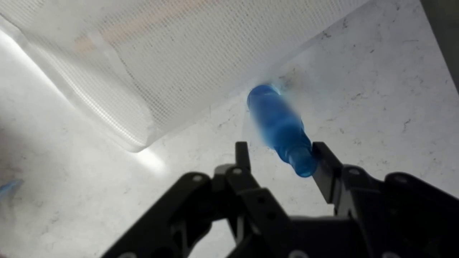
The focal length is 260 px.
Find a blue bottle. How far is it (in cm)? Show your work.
Location: (278, 118)
Edges: (266, 144), (299, 118)
Span in the image = sqrt((299 - 266)^2 + (144 - 118)^2) = 42 px
Actual span ≈ 3.0 cm
Depth = focal length * actual span / span in the image = 260 * 3.0 / 42 = 18.6 cm
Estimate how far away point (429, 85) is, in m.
0.277
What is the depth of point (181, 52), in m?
0.237
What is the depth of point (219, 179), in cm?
12.8
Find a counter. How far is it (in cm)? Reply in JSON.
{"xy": [376, 108], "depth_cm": 28.2}
